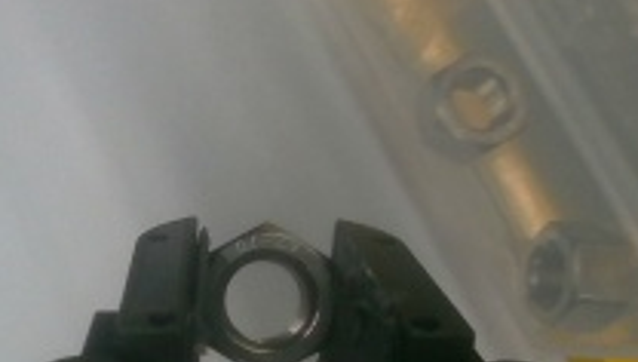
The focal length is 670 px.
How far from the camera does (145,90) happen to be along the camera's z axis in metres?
0.275

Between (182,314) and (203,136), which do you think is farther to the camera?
(203,136)

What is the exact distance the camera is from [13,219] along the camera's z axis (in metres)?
0.247

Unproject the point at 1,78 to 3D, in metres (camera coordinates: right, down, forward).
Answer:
(-0.130, -0.043, 0.261)

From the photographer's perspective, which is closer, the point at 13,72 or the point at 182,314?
the point at 182,314

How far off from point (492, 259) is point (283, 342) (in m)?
0.211

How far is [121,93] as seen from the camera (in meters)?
0.272

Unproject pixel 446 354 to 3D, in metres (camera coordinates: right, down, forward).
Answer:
(0.014, 0.020, 0.077)

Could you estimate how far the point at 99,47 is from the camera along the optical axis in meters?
0.274

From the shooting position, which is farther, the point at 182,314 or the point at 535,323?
the point at 535,323

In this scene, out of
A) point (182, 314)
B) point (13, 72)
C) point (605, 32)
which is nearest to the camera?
point (182, 314)

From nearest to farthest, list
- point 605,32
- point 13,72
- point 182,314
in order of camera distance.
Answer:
1. point 182,314
2. point 605,32
3. point 13,72

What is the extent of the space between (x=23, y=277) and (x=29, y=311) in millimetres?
14

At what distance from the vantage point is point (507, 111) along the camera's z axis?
270 mm

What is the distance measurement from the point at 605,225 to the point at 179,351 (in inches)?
8.30

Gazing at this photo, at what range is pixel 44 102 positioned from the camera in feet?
0.862

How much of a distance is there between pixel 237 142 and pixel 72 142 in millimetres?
68

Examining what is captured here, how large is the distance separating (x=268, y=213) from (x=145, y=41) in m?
0.090

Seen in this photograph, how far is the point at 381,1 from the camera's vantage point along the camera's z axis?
0.292 m

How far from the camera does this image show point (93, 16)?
27.8cm

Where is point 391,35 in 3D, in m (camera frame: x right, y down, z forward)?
(0.028, -0.060, 0.295)

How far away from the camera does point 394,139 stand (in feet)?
0.970
